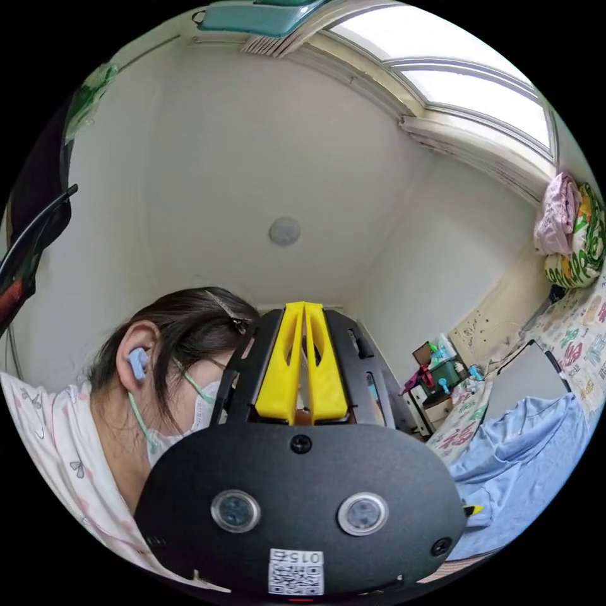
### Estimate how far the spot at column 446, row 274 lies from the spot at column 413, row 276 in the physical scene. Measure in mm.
806

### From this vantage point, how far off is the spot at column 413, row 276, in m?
3.709

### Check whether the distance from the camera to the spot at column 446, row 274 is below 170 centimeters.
no

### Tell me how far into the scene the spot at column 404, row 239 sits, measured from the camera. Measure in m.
3.731

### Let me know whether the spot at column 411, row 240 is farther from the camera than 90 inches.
yes

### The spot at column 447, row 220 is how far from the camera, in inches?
107.9

